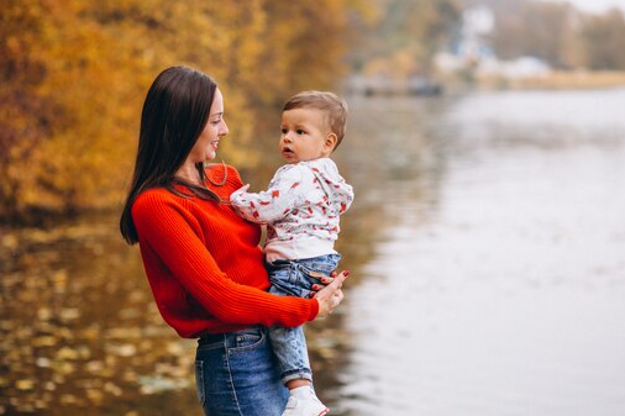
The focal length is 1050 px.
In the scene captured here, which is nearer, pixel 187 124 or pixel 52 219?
pixel 187 124

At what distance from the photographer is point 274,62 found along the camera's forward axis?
106 ft

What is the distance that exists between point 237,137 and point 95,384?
509 inches

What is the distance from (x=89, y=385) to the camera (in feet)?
26.7

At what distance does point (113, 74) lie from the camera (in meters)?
15.8

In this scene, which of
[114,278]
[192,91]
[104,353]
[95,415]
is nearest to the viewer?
[192,91]

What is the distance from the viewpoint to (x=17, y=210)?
1583cm

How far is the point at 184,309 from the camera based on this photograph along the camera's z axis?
3.42 metres

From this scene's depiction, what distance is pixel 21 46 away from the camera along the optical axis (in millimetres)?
12745

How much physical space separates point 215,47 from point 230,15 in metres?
2.05

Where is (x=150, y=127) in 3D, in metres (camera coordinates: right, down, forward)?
(-0.52, -0.26, 3.38)

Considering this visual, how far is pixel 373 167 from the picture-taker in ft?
89.6

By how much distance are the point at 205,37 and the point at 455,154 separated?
15267 millimetres

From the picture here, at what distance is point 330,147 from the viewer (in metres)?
3.58

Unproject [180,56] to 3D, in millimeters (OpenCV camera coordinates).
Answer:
(-2241, -2589, 18024)

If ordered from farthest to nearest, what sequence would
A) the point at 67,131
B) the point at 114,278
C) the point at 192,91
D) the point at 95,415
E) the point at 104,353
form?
1. the point at 67,131
2. the point at 114,278
3. the point at 104,353
4. the point at 95,415
5. the point at 192,91

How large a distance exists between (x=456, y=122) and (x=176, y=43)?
33.5m

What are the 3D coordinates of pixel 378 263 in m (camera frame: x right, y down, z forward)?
(0.86, 0.73, 13.74)

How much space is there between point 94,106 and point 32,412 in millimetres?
8917

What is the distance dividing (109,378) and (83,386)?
1.01 feet

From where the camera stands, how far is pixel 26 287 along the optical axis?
11625mm

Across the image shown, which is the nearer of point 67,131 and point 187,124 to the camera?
point 187,124

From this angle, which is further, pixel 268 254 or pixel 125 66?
pixel 125 66
